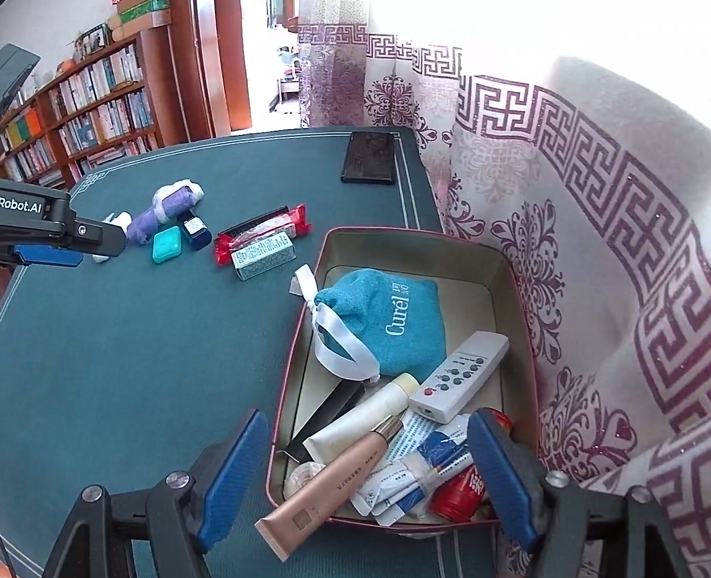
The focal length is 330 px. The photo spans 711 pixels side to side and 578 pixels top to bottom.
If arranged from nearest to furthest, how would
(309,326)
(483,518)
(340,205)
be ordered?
(483,518), (309,326), (340,205)

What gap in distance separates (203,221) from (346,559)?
427 mm

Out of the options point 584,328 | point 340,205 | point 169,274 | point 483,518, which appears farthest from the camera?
point 340,205

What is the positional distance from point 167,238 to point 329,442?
0.335 meters

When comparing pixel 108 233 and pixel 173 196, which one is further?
pixel 173 196

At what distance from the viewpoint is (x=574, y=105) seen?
0.145 meters

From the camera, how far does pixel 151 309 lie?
324 mm

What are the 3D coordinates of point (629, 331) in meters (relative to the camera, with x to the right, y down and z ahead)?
(0.125, 0.015, 0.109)

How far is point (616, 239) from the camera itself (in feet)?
0.408

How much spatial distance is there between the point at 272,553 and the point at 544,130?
371 millimetres

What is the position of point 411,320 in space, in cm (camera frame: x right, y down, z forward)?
(4.6, 2.6, 26.3)

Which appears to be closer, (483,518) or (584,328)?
(584,328)

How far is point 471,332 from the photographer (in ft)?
0.982

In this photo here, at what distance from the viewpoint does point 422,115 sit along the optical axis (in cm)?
42.6

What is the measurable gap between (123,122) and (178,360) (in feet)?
4.842

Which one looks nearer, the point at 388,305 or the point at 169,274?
the point at 388,305

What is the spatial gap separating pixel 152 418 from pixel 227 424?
83 millimetres

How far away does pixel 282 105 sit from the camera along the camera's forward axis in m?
2.425

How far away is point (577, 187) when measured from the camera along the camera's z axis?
0.508 feet

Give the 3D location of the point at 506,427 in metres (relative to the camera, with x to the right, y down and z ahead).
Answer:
(0.119, 0.106, 0.219)

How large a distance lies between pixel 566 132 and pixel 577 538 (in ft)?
0.707

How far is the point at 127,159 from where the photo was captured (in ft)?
1.909

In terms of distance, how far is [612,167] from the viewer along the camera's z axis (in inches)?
4.73
